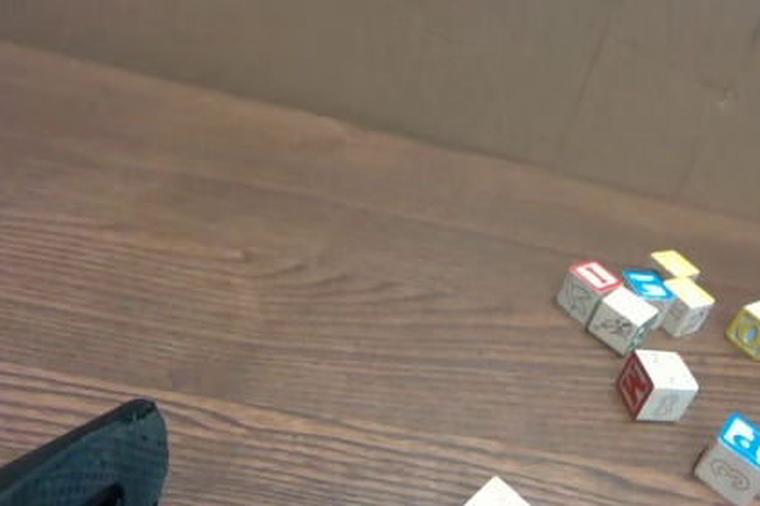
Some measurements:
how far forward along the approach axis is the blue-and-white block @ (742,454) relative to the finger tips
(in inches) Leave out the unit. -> 5.9
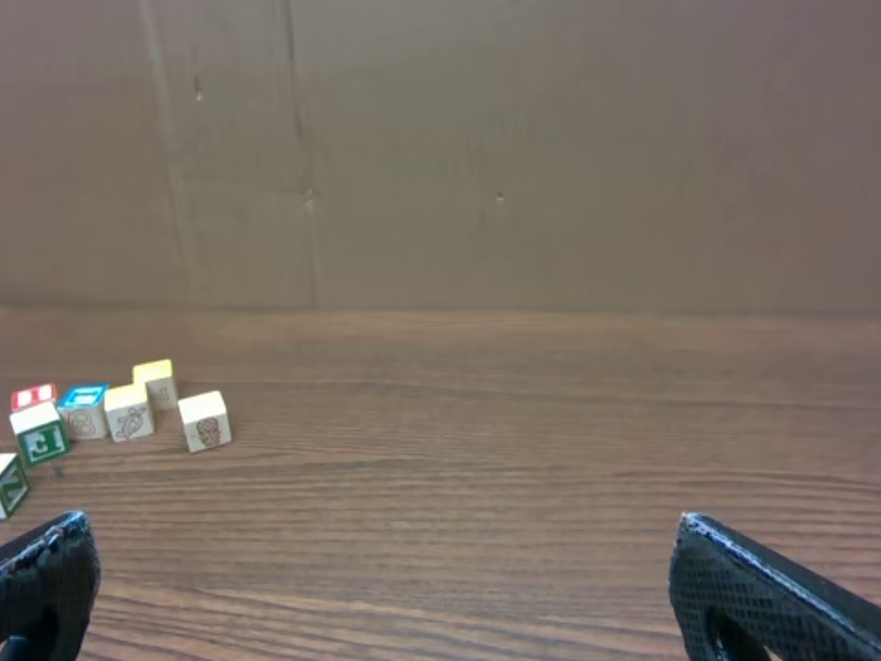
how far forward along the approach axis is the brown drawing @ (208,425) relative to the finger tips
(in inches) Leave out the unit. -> 11.3
